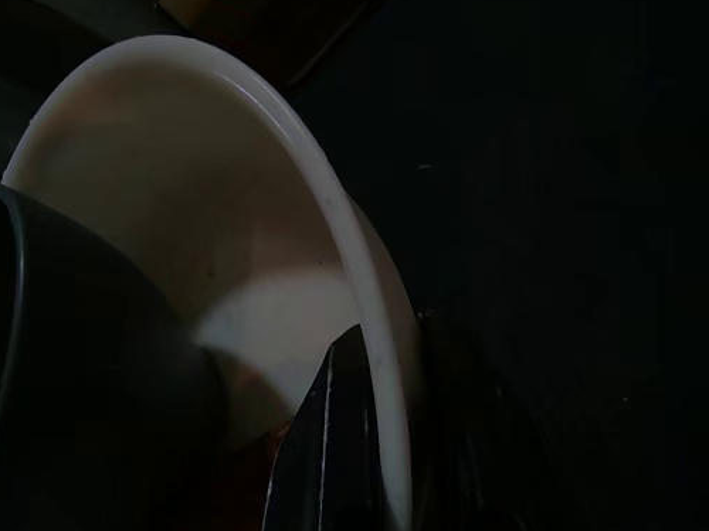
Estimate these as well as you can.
Can you tell if the point at column 384, row 434 is closer to the camera than the point at column 217, row 337? Yes or no?
yes
In this picture, how far from the camera is the point at column 366, row 295, in centimeters?
approximately 7.4 centimeters
camera distance: the point at column 393, row 404 less than the point at column 50, row 273? Yes or no?
yes
i need the depth for the point at column 192, row 164
Report lengths in centimeters.
approximately 13.3 centimeters
Distance from the point at column 50, row 273 to the point at column 393, row 404, in centimeters?
approximately 6.3 centimeters
